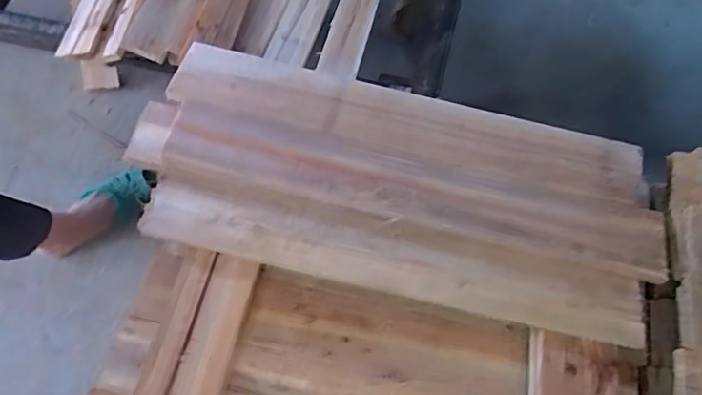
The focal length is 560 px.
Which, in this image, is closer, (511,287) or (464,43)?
(511,287)

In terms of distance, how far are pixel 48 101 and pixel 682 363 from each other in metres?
1.192

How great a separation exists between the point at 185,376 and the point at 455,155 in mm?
331

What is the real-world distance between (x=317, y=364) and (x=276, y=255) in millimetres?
114

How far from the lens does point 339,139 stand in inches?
22.62

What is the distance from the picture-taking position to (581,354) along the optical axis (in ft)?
1.709

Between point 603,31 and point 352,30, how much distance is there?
0.782 m

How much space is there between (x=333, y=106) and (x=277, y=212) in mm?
127

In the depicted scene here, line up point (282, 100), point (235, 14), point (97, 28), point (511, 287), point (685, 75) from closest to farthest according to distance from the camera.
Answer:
point (511, 287) < point (282, 100) < point (97, 28) < point (235, 14) < point (685, 75)

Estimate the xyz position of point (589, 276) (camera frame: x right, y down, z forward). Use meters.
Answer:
(0.228, 0.075, 0.534)

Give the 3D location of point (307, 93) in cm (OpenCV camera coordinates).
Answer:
(-4.6, -10.9, 58.8)

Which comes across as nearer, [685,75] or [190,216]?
[190,216]

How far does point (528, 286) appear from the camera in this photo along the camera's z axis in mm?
530

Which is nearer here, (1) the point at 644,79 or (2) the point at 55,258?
(2) the point at 55,258

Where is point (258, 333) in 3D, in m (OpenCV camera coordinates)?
(-0.092, 0.135, 0.557)

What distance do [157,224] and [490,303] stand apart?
1.088 ft

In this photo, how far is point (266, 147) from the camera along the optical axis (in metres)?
0.568

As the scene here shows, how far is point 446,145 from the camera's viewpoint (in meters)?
0.571

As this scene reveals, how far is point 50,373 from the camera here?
91.3 centimetres

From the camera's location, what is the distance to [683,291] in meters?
0.519

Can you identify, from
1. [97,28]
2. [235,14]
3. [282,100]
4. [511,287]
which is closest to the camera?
[511,287]

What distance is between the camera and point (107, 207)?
100.4 centimetres

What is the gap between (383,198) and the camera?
1.805 ft
